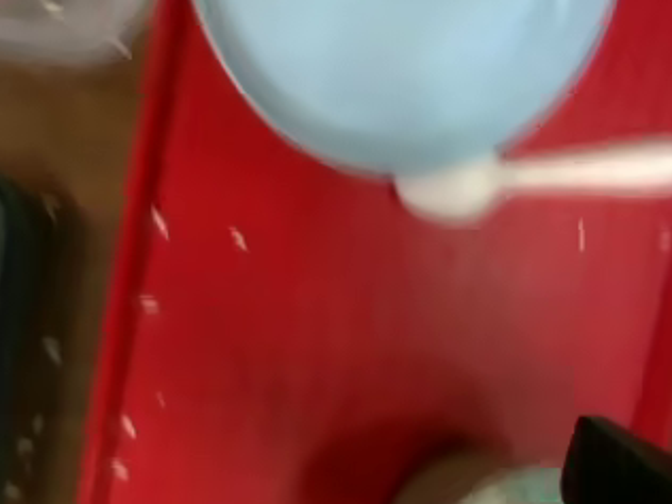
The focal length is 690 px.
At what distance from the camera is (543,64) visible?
12.16 inches

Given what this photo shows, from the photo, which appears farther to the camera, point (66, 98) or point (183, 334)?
point (183, 334)

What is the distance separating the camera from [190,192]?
10.79 inches

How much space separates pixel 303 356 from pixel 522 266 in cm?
11.6

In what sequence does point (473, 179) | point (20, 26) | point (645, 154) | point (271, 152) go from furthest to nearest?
1. point (645, 154)
2. point (473, 179)
3. point (271, 152)
4. point (20, 26)

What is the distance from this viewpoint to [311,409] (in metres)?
0.317

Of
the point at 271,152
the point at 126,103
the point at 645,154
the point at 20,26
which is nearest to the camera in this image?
the point at 20,26

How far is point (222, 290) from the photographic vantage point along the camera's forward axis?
0.945 feet

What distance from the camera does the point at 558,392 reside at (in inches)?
14.65

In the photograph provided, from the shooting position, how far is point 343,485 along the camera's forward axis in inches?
13.07

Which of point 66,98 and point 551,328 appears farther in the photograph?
point 551,328

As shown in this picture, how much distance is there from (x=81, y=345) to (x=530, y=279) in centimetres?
21.2

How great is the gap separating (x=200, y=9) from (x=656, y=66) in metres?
0.233

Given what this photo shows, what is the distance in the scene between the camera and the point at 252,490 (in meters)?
0.313

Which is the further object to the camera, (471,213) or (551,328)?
(551,328)

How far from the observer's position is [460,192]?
319 millimetres

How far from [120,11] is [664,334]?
12.45 inches

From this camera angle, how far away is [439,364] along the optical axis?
0.340 meters

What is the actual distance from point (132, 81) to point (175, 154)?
33 millimetres

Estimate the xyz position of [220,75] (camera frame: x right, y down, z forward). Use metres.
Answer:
(-0.047, -0.070, 0.269)

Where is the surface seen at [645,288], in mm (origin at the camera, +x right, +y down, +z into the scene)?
(157, 18, 382)

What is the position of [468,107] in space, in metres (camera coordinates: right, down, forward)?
(0.057, -0.063, 0.308)

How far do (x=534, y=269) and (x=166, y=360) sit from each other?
182mm
